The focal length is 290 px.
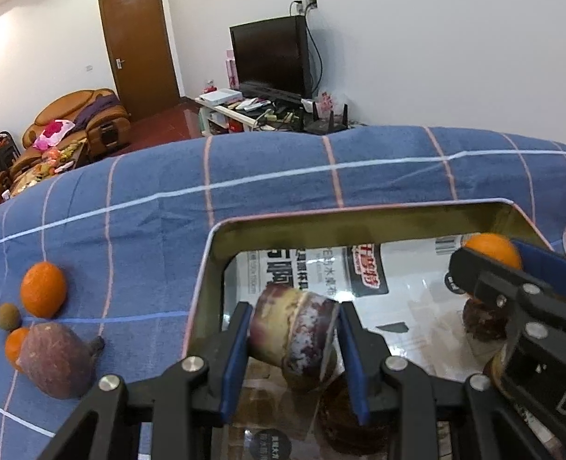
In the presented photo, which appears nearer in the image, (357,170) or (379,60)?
(357,170)

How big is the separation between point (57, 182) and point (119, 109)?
10.407 feet

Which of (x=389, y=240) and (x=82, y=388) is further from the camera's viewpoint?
(x=389, y=240)

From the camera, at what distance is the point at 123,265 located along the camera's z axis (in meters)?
0.192

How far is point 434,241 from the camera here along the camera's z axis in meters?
0.177

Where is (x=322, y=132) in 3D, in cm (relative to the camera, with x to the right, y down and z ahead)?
(15.9, -40.2, 111.9)

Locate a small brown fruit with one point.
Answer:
(6, 317)

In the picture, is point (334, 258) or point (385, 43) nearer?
point (334, 258)

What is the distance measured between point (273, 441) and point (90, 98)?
3915 mm

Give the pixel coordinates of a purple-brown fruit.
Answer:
(55, 359)

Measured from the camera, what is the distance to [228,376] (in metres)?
0.072

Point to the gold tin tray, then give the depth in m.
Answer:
[349,213], 0.158 m

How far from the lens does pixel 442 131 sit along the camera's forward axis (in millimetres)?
203

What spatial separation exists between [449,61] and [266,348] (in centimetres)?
109.8

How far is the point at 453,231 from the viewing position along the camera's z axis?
0.172 m

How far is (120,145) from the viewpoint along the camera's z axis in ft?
8.834

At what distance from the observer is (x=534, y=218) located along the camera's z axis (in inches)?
7.05

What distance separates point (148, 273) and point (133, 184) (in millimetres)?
72

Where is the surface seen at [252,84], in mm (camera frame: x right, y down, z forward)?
(-210, -953, 1697)

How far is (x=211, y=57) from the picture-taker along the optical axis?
2433mm
